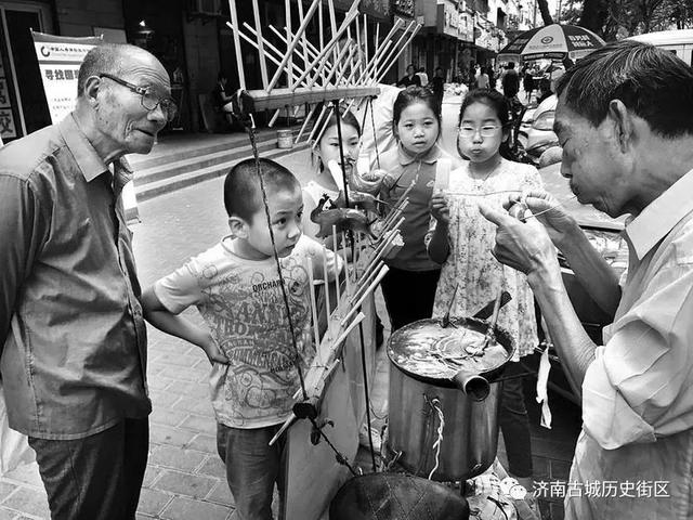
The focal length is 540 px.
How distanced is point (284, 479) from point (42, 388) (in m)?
0.81

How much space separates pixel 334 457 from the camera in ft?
7.26

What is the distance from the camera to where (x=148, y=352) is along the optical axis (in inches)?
165

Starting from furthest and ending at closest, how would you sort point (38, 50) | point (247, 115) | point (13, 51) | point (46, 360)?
point (13, 51) > point (38, 50) > point (46, 360) > point (247, 115)

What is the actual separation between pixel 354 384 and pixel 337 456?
0.76 meters

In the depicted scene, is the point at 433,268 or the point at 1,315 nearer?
the point at 1,315

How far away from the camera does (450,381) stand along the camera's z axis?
1.91 meters

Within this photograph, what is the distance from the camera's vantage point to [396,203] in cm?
300

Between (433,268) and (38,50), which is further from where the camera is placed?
(38,50)

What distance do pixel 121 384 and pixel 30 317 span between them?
356 mm

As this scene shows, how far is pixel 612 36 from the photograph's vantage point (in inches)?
929

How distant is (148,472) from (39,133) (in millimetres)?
1964

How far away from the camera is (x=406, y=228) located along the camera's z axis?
3.08 metres

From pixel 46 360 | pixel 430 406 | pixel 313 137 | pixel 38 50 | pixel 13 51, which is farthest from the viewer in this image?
pixel 13 51

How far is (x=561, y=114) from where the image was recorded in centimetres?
140

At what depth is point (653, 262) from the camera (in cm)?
131

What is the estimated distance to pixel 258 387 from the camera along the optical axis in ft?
6.55

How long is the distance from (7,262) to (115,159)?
52 centimetres

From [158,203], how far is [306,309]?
727 centimetres

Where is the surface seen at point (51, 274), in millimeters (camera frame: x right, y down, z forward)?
(-905, 45, 1661)

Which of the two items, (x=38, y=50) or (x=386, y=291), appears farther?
(x=38, y=50)

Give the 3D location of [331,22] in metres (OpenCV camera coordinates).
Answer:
(-0.05, -0.73, 1.67)

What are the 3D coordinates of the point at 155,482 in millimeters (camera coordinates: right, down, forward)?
(-1006, 1171, 2850)
